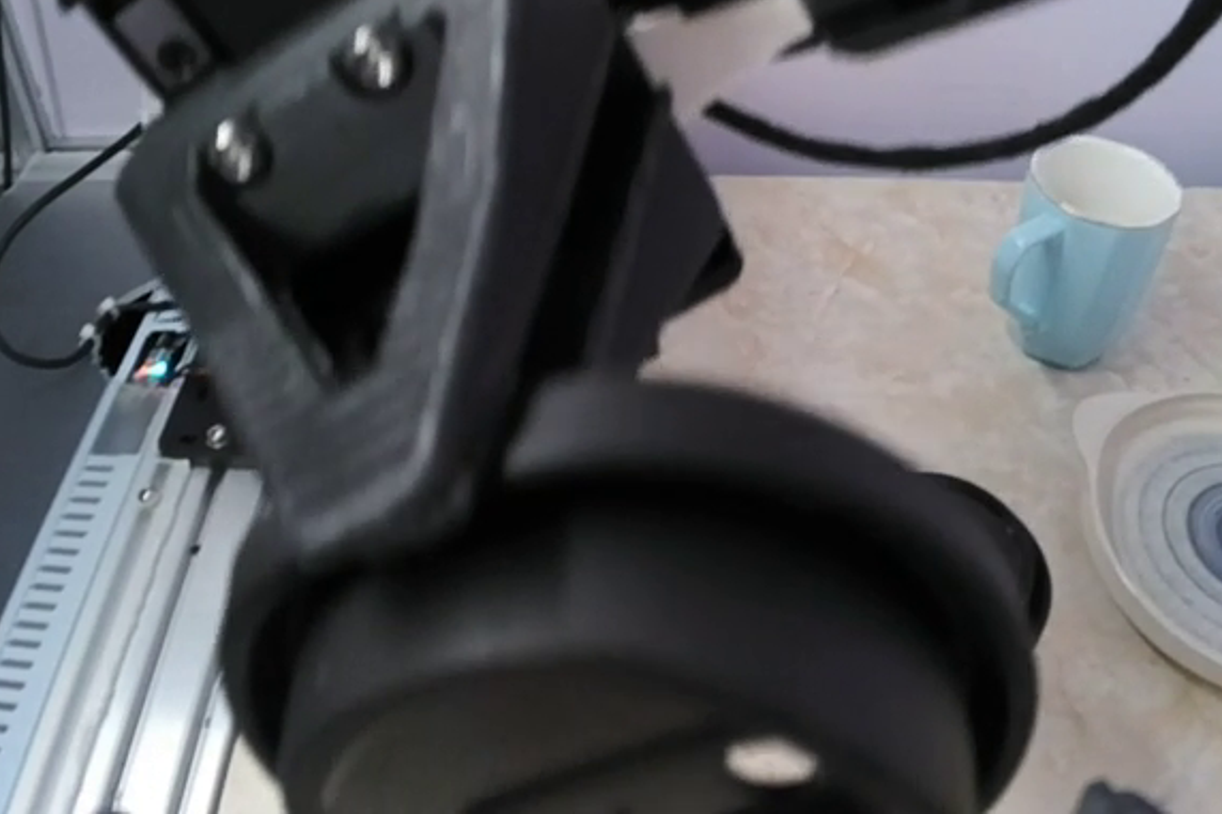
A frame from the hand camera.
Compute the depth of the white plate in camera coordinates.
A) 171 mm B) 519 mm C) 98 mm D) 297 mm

B

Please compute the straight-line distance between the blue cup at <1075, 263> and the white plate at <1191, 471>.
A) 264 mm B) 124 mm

B

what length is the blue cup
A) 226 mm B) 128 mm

B

